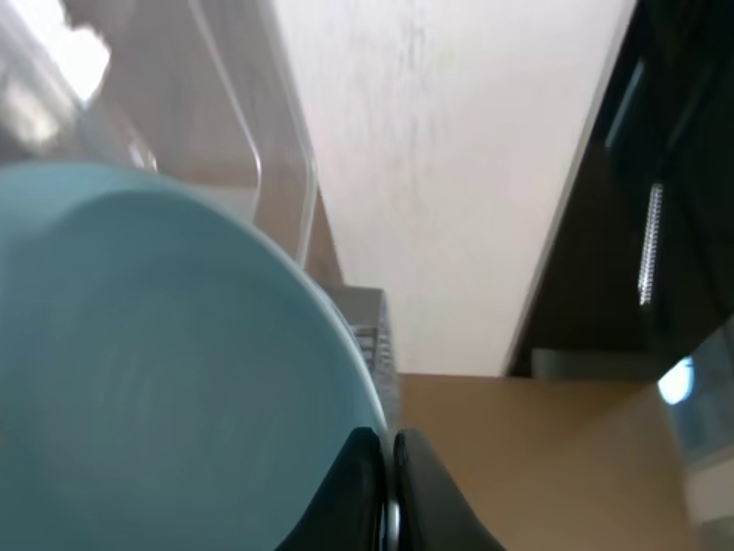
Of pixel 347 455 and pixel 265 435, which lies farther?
pixel 265 435

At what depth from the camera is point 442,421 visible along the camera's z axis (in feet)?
4.12

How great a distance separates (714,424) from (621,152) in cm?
171.8

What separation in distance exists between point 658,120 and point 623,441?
2.784 ft

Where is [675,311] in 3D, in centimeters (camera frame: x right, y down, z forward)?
(66.9, 7.8, 104.4)

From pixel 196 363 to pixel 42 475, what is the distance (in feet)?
0.16

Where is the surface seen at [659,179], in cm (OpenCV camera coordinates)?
(44.8, -14.6, 73.6)

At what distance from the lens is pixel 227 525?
0.13 metres

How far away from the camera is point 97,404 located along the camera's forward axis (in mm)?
131

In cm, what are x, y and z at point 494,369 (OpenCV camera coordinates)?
(33.3, 24.4, 127.7)

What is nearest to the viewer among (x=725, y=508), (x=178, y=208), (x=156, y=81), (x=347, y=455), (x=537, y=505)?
(x=347, y=455)

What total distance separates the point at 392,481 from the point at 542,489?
1.23 m

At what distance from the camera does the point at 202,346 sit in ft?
0.42

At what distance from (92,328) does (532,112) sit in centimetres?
57.1

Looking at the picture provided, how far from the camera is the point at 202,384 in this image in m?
0.13

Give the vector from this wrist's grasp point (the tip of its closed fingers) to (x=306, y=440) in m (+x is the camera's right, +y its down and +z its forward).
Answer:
(-0.018, 0.006, 0.027)

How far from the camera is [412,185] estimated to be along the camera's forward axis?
2.335 feet

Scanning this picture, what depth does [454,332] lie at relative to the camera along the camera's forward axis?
1.11m

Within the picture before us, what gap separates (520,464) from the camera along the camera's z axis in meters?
1.18

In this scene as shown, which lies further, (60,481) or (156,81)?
(156,81)

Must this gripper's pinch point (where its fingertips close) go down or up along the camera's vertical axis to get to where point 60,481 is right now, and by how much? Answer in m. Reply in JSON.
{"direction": "down", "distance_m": 0.019}

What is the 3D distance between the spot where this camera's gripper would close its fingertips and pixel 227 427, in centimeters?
5.1

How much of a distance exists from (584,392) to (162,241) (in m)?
1.33

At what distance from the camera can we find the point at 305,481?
0.406ft

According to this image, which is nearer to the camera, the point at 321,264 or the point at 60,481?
the point at 60,481

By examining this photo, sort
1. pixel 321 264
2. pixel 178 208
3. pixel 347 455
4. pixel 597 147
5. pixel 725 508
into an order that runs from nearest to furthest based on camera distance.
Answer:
pixel 347 455 → pixel 178 208 → pixel 597 147 → pixel 321 264 → pixel 725 508

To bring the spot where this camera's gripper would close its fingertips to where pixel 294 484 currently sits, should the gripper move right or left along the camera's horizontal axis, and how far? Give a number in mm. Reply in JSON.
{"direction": "left", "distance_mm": 21}
